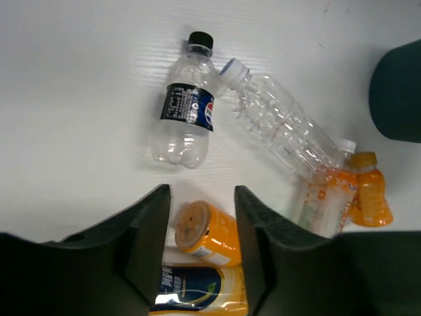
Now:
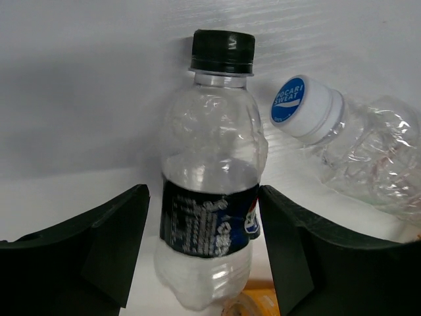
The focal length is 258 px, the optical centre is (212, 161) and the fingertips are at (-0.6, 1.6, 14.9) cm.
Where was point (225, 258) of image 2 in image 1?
[194, 126]
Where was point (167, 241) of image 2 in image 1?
[164, 117]
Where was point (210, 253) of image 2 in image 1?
[187, 119]
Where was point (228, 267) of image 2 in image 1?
[193, 136]
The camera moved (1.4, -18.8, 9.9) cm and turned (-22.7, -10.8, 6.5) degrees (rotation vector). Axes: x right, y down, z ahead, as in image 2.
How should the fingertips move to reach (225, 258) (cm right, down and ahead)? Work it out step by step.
Same point in image 1: (194, 126)
Lens distortion: small
Without the rotation = (194, 126) rotated by (22.7, 10.8, -6.5) degrees = (233, 9)
Disparity in y = 9 - 258 = -249 px
Pixels from centre = 9 - 161 = -152 px
Depth = (focal length · move down - pixels from centre · move ahead) / disparity = (258 · (-18.8) - (-152) · 9.9) / (-249) = (-4850.4 - (-1504.8)) / (-249) = -3345.6 / (-249) = 13.4 cm
Right of the camera = (x - centre x) · depth / focal length = (225 - 212) · 13.4 / 258 = 0.7 cm
Down from the camera = (y - centre y) · depth / focal length = (258 - 161) · 13.4 / 258 = 5.0 cm
Offset = (right, down, depth) - fingertips = (0.7, 5.0, 13.4) - (-0.6, 1.6, 14.9) = (1.3, 3.4, -1.5) cm
Between the fingers? maybe
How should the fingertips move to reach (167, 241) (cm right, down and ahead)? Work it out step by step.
Same point in image 1: (164, 117)
Lens distortion: small
Without the rotation = (164, 117) rotated by (22.7, 10.8, -6.5) degrees = (198, 4)
Disparity in y = 4 - 241 = -237 px
Pixels from centre = 4 - 161 = -157 px
Depth = (focal length · move down - pixels from centre · move ahead) / disparity = (258 · (-18.8) - (-157) · 9.9) / (-237) = (-4850.4 - (-1554.3)) / (-237) = -3296.1 / (-237) = 13.9 cm
Right of the camera = (x - centre x) · depth / focal length = (167 - 212) · 13.9 / 258 = -2.4 cm
Down from the camera = (y - centre y) · depth / focal length = (241 - 161) · 13.9 / 258 = 4.3 cm
Offset = (right, down, depth) - fingertips = (-2.4, 4.3, 13.9) - (-0.6, 1.6, 14.9) = (-1.8, 2.7, -1.0) cm
Between the fingers? maybe
